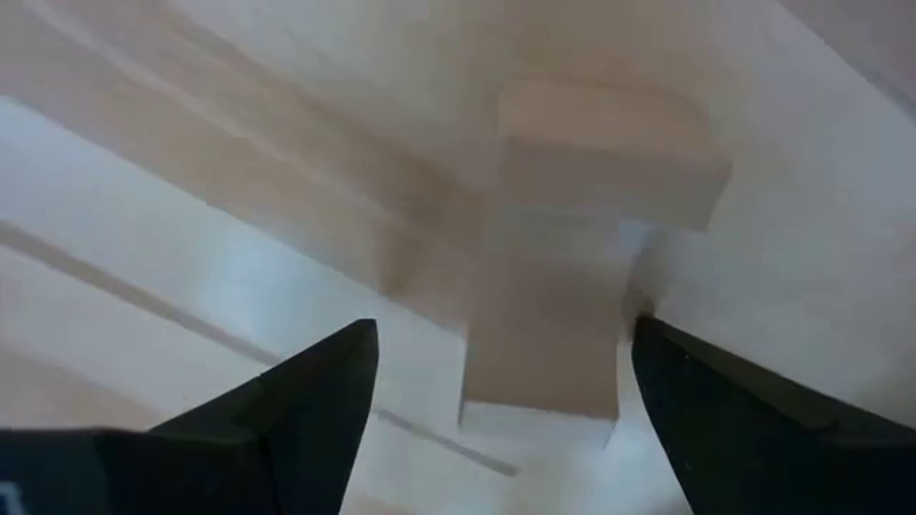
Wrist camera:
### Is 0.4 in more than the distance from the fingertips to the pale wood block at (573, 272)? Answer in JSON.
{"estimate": false}

